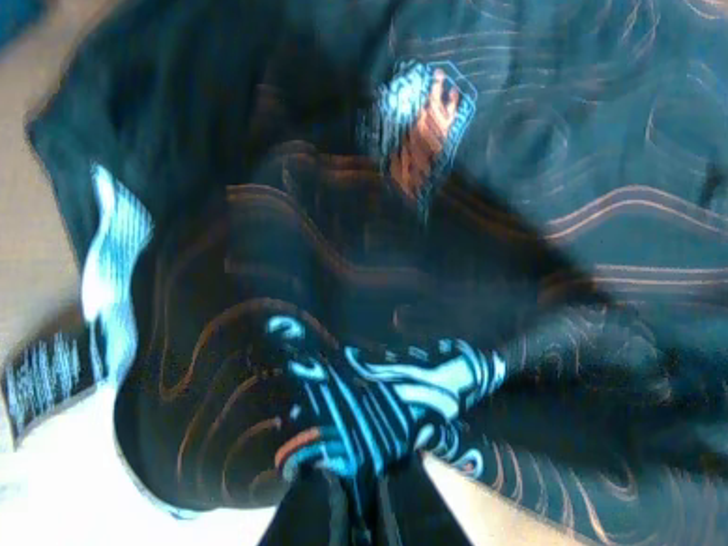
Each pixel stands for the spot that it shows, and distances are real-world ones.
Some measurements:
- direct distance the spot at pixel [270, 6]–the spot at pixel [45, 223]: 5.2 inches
- lens-to-spot at pixel [270, 6] distance: 10.2 inches
- the spot at pixel [723, 262] distance from viewpoint: 12.6 inches
- camera depth of the spot at pixel [584, 258]: 11.8 inches
- camera range to the spot at pixel [45, 223]: 9.7 inches
- estimated depth of the spot at pixel [569, 214]: 11.9 inches
- estimated depth of the spot at pixel [627, 70]: 12.1 inches
- the spot at pixel [436, 258] z-depth: 10.9 inches
